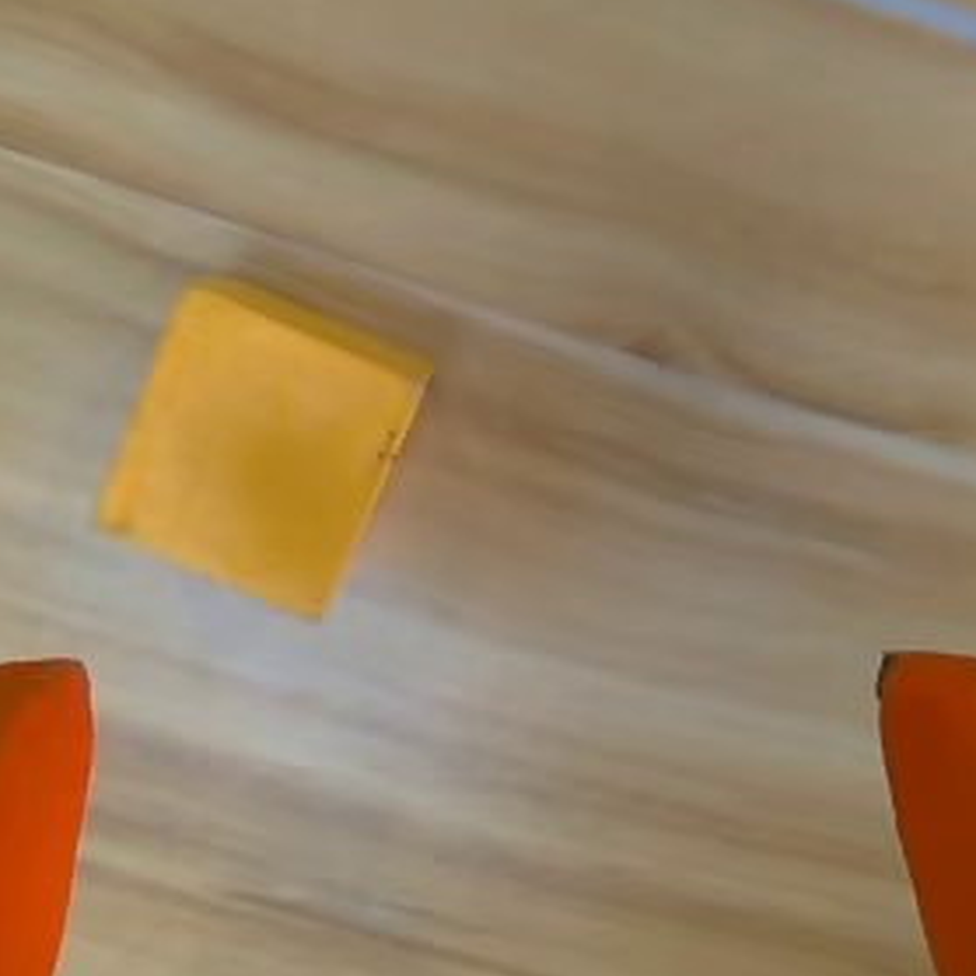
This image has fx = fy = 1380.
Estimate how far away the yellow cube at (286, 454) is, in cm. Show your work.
Real size ≈ 3.8 cm
Edge pixels: (144, 395), (377, 492)
Apparent size = √((377 - 144)² + (492 - 395)²) = 252 px
Depth = focal length × real size / apparent size = 1380 × 3.8 / 252 = 20.8 cm
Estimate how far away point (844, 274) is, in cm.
23.4
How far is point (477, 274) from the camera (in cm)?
23.5
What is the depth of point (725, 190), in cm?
23.0
